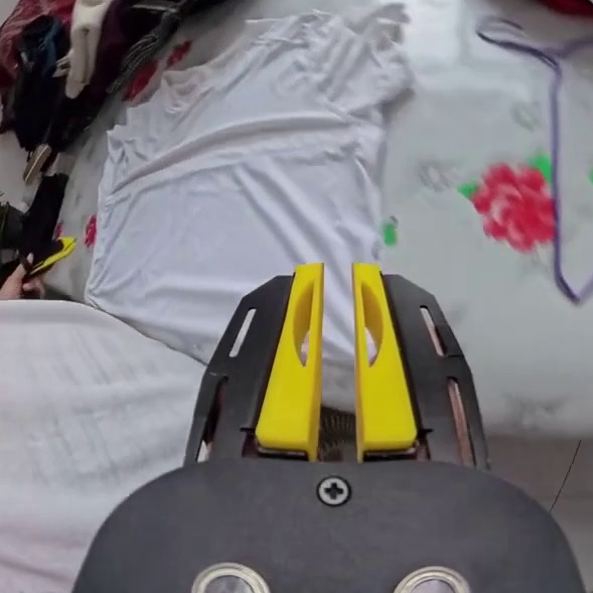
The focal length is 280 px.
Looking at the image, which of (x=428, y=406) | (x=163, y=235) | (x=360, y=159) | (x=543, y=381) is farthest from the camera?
(x=163, y=235)

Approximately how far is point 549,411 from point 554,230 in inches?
5.70

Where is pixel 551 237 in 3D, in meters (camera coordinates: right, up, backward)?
(0.197, 0.043, -0.159)

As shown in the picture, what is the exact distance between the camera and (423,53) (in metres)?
0.20

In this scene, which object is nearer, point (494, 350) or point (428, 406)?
point (428, 406)

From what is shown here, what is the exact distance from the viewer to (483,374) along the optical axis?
7.16 inches

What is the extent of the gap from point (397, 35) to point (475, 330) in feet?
1.05

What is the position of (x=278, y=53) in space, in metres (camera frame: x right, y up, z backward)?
(-0.032, 0.317, -0.287)

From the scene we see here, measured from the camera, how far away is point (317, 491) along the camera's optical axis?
0.155 ft

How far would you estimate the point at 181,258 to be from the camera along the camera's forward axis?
33.7 cm

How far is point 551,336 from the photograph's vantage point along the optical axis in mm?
156

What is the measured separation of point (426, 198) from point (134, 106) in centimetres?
65.0

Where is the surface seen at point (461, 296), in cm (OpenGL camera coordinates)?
(12.6, -0.2, -19.3)

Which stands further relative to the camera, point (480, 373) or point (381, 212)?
point (381, 212)

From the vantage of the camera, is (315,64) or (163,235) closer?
(315,64)

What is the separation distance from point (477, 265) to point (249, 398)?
19.8cm

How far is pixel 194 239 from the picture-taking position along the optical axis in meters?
0.33

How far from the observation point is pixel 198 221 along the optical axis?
0.33 meters

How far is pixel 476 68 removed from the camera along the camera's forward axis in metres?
0.18

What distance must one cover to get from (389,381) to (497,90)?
283 millimetres

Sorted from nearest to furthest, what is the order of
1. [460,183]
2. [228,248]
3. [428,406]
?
[428,406] < [460,183] < [228,248]

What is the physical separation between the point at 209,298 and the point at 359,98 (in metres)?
0.27

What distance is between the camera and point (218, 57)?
0.35 m
